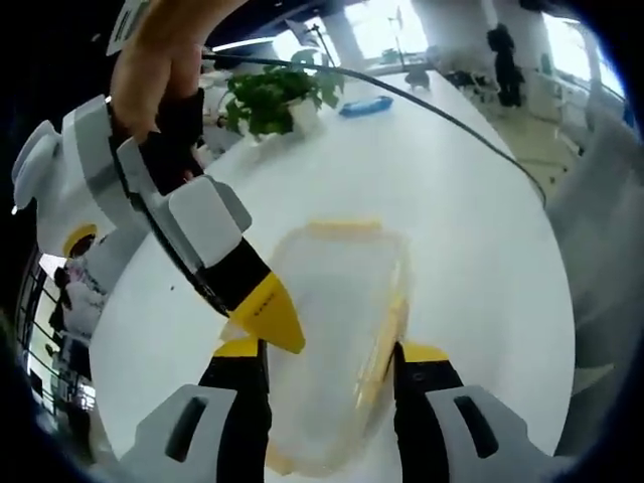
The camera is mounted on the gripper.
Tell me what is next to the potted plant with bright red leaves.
The plant's leaves are green, not red, and a blue object lies near it on the table.
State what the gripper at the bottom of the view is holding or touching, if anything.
Its yellow-tipped jaws are apart at the clear container with yellowish edges, and the right one appears to be touching its side.
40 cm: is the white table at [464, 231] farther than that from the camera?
No.
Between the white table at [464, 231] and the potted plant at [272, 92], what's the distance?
54.6 cm or so.
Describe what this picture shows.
A fisheye view shows a white table with a clear, yellow-edged container on it, gripper jaws with yellow tips at the bottom, another yellow-tipped gripper device held by a hand at the left, and a leafy green plant further back in a bright room.
